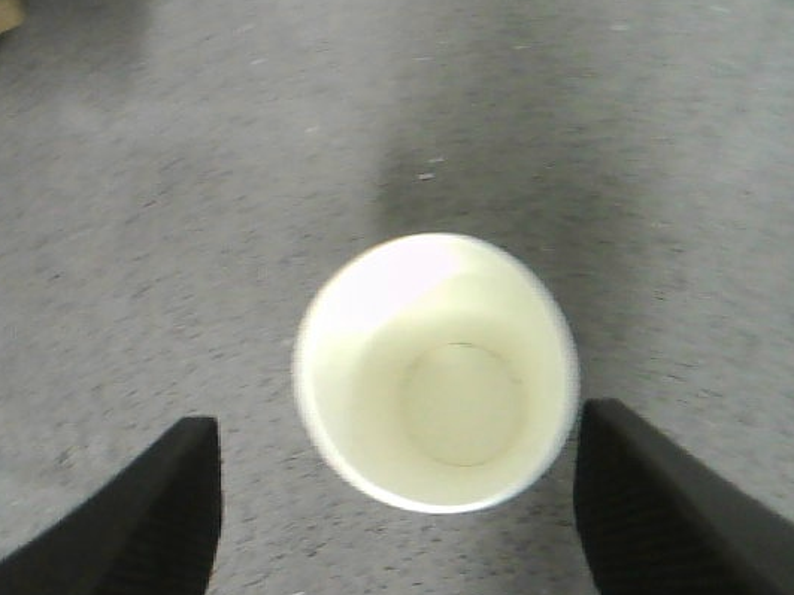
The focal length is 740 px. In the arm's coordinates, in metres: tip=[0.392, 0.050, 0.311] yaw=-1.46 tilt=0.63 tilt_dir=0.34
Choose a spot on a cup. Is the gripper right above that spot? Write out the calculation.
Cup: at (436, 385)
Going straight down, the gripper lands at: (464, 450)
Error right in the picture ≈ -0.014 m
Error up in the picture ≈ 0.031 m
Picture right, in the arm's axes = (cos(yaw), sin(yaw)) = (cos(-1.46), sin(-1.46)) = (0.111, -0.994)
Picture up, in the arm's axes = (-sin(yaw), cos(yaw)) = (0.994, 0.111)
Move = error right * picture right + error up * picture up = -0.014 * (0.111, -0.994) + 0.031 * (0.994, 0.111) = (0.029, 0.017) m
New position = tip + move = (0.392, 0.050) + (0.029, 0.017) = (0.421, 0.067) m
Length of the move = sqrt(0.029^2 + 0.017^2) = 0.034 m
Lined up (within 0.02 m)? 0.034 >= 0.02, so no
